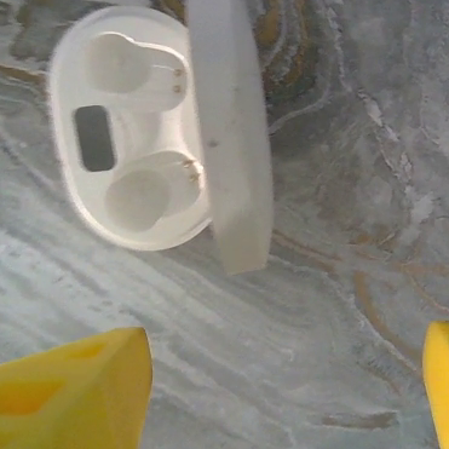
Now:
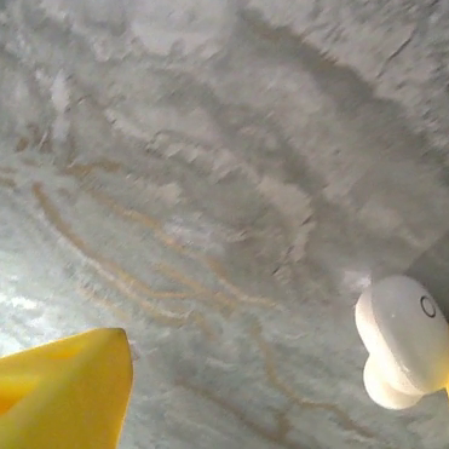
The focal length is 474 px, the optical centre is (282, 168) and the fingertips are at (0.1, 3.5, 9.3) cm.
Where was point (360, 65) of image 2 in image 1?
out of view
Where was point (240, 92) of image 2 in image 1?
out of view
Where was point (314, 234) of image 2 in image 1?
out of view
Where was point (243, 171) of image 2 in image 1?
out of view
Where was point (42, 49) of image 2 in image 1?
[421, 171]
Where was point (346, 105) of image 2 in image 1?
out of view
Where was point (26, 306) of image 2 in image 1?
[287, 377]
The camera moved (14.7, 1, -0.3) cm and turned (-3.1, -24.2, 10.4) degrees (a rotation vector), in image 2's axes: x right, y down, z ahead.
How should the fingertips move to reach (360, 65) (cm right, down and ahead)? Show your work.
Same point in image 1: out of view, so can't triangulate
Depth ~ 8.7 cm
Right of the camera = (x - centre x) * depth / focal length = (360 - 282) * 8.7 / 474 = 1.4 cm
Down from the camera = (y - centre y) * depth / focal length = (65 - 168) * 8.7 / 474 = -1.9 cm
Offset = (right, down, depth) - fingertips = (1.4, -1.9, 8.7) - (0.1, 3.5, 9.3) = (1.3, -5.4, -0.6) cm
If I closed now, would that point be between the fingertips? no
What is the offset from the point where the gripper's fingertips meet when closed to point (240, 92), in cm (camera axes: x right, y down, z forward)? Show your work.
Same point in image 1: out of view, so can't triangulate
Depth ~ 9.6 cm
Right of the camera = (x - centre x) * depth / focal length = (240 - 282) * 9.6 / 474 = -0.9 cm
Down from the camera = (y - centre y) * depth / focal length = (92 - 168) * 9.6 / 474 = -1.5 cm
Offset = (right, down, depth) - fingertips = (-0.9, -1.5, 9.6) - (0.1, 3.5, 9.3) = (-1.0, -5.0, 0.3) cm
If I closed now, would that point be between the fingertips? no
